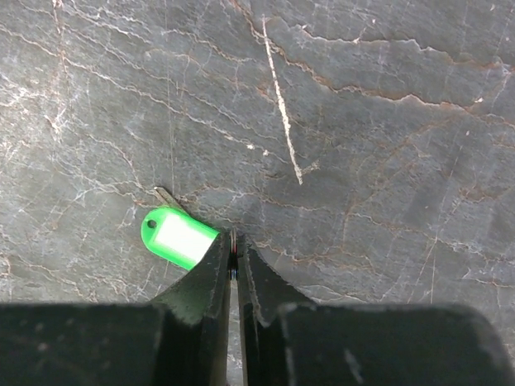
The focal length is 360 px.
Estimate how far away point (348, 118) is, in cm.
15.1
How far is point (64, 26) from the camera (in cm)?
13.1
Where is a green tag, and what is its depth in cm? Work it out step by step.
Position in the image: (176, 237)
Edges: (163, 257), (187, 215)
Size in pixels = √((187 - 163)² + (257 - 215)²) = 48 px
Real size ≈ 2.1 cm
Distance = focal length × real size / size in pixels = 360 × 2.1 / 48 = 15.8 cm
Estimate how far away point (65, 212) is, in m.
0.148
